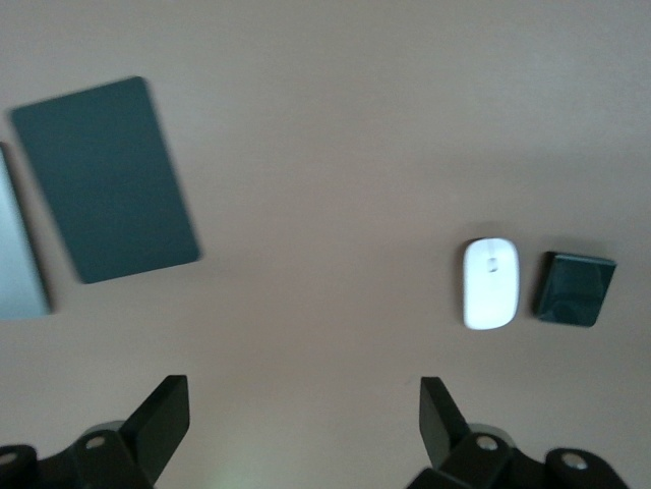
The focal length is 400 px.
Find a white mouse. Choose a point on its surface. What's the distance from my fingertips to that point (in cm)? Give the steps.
Where the fingertips would meet: pixel (303, 398), depth ≈ 16.4 cm
White mouse: pixel (491, 269), depth ≈ 43.3 cm
Forward = object depth − fingertip depth = 43.3 − 16.4 = 26.9 cm
Right of the fingertips ≈ 19.0 cm
Down from the fingertips ≈ -4.0 cm
Total distance = √(forward² + right² + down²) = √(26.9² + 19.0² + (-4.0)²) = 33.2 cm
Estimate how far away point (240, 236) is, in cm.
45.4
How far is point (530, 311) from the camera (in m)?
0.473
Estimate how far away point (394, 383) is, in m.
0.505
